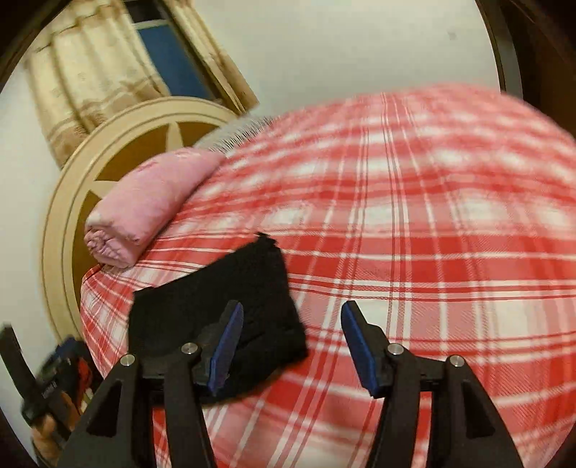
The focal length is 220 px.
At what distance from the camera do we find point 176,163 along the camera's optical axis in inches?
26.80

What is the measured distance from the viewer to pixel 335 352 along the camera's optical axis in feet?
0.664

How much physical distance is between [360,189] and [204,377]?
385 millimetres

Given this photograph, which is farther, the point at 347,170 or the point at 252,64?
the point at 252,64

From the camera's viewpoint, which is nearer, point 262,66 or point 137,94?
point 137,94

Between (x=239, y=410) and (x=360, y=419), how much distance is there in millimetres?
126

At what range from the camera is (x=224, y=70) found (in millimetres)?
1275

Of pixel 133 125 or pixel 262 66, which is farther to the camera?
pixel 262 66

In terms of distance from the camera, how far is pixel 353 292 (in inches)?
9.67

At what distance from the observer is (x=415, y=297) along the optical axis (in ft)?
0.672

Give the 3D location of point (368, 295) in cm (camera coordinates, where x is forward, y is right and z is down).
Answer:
(23.4, 8.8, 5.3)

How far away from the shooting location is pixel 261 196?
497mm

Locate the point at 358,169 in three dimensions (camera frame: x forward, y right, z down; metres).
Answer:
(0.429, 0.142, -0.164)

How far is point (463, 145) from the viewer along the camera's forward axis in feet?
1.120

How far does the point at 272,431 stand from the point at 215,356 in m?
0.165

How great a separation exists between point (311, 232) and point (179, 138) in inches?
47.93

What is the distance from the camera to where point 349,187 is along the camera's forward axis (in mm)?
395
